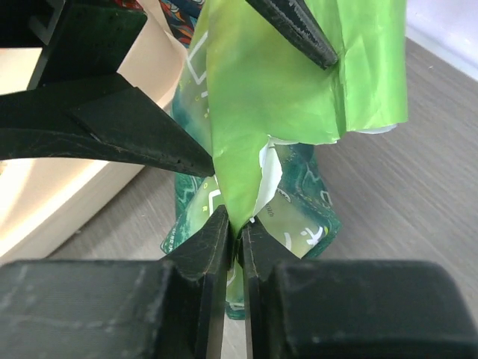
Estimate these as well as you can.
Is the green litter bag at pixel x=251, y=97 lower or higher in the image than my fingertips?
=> Higher
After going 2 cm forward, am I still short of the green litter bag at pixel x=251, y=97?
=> Yes
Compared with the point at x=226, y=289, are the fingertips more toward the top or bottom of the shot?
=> Top
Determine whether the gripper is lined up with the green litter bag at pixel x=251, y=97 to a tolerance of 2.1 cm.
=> No
